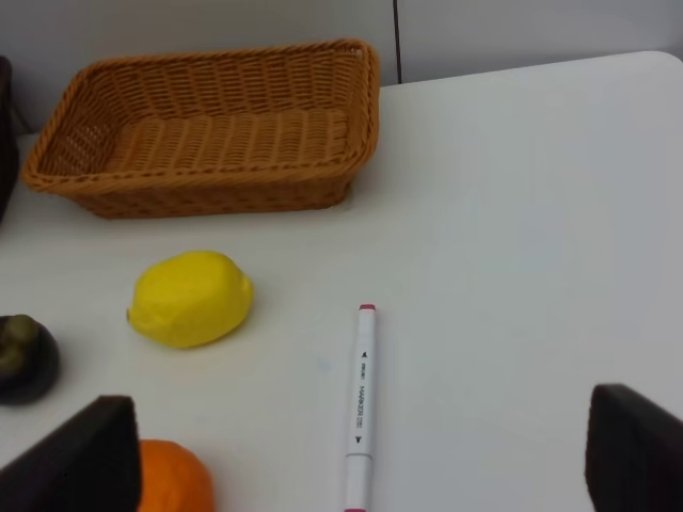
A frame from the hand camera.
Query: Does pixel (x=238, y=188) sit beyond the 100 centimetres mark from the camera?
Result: No
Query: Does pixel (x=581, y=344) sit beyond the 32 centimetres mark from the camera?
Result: Yes
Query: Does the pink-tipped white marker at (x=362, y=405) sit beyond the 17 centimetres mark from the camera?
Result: Yes
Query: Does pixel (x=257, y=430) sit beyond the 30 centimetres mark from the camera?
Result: Yes
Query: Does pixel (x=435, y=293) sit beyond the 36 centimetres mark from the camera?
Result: Yes
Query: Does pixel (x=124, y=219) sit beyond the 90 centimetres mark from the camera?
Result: No
